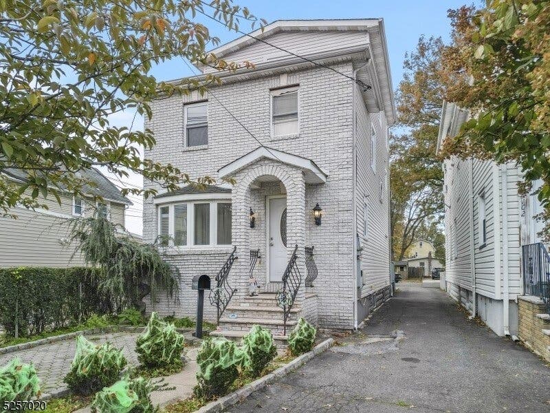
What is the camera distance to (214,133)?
456 inches

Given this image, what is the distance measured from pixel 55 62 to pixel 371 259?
1117 cm

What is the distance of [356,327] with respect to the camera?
32.6 feet

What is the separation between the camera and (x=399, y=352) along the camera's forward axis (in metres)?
7.73

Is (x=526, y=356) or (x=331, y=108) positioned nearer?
(x=526, y=356)

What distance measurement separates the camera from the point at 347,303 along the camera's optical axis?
9.83 metres

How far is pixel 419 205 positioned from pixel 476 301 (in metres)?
20.5

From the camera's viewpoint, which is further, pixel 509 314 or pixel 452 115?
pixel 452 115

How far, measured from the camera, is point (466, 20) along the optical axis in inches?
288

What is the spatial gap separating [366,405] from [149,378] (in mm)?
2865

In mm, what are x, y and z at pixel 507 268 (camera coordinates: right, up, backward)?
(4653, -1248, -8938)

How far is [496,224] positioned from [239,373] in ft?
21.7

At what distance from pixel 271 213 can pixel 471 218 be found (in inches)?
234

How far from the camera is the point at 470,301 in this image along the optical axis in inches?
536

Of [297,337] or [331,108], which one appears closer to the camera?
[297,337]

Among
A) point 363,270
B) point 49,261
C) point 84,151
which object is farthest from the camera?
point 49,261

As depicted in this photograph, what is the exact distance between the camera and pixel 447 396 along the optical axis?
534 cm

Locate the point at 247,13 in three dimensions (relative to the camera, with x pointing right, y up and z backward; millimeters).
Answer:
(-274, 1944, -4492)

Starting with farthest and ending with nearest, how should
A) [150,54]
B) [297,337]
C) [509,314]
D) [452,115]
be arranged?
[452,115], [509,314], [297,337], [150,54]

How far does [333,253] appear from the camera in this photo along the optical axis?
10031 mm

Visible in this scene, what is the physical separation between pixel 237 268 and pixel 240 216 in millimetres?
1161

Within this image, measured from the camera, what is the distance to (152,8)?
153 inches

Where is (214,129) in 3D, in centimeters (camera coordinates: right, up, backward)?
(-156, 201, -1157)
